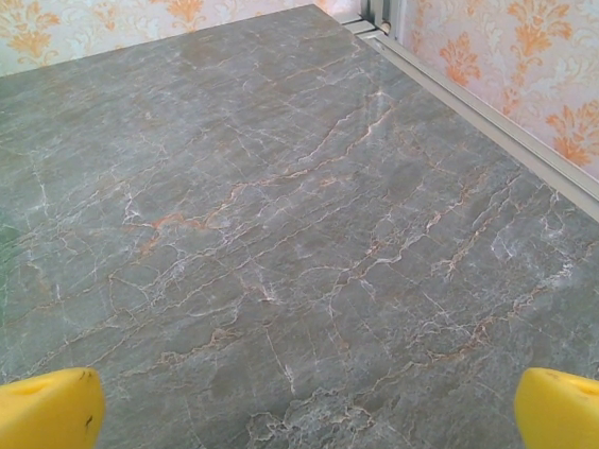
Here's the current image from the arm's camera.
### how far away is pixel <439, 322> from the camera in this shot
0.177 metres

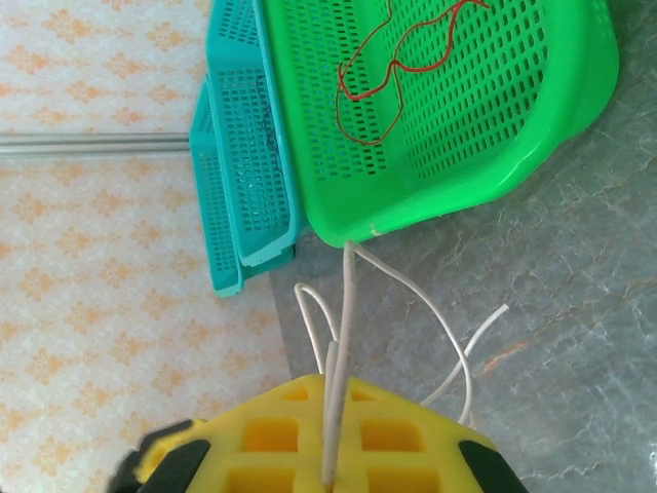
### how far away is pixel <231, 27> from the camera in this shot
0.561 metres

